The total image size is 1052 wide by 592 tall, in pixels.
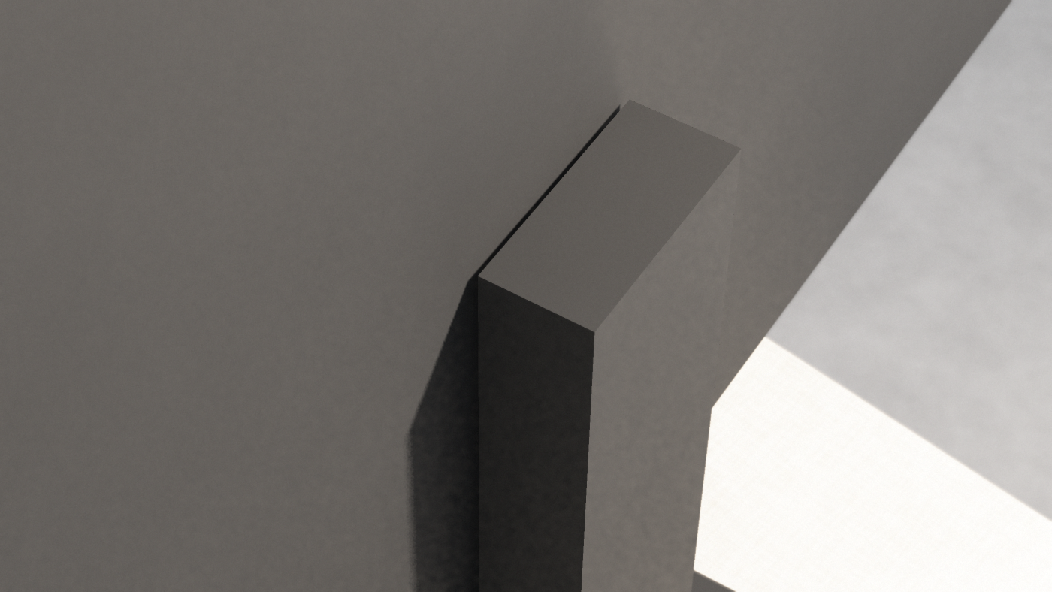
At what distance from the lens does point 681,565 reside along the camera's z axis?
55.8 cm

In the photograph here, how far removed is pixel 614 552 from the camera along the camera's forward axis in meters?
0.50

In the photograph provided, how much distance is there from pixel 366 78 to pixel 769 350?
0.44 m

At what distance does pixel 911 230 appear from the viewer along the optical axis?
6.852ft

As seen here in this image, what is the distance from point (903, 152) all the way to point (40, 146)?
1.90m

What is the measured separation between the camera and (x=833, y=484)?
0.76 metres

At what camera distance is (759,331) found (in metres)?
0.64

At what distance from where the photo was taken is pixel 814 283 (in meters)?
2.05

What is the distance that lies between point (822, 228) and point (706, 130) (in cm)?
13.0

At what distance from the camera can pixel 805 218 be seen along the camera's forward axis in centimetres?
62.8

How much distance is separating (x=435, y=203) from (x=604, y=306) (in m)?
0.04

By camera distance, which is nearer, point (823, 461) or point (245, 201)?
point (245, 201)

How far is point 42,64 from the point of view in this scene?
291 millimetres

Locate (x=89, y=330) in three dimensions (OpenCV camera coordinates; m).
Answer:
(-0.060, 0.005, 0.328)

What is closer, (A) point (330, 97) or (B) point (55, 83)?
(B) point (55, 83)

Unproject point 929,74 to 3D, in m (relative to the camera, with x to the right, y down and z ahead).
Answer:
(0.115, -0.063, 0.681)

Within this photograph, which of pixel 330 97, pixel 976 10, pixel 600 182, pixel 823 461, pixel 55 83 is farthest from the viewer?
pixel 823 461

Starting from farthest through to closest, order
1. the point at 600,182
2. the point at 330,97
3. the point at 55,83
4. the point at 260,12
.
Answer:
the point at 600,182 > the point at 330,97 > the point at 260,12 > the point at 55,83

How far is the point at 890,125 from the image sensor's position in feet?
2.19

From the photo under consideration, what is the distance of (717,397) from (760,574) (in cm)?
12.5

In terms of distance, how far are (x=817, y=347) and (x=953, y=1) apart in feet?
4.40

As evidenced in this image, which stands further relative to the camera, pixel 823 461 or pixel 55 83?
pixel 823 461

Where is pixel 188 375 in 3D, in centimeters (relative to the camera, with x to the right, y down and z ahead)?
(-5.0, 1.2, 35.9)
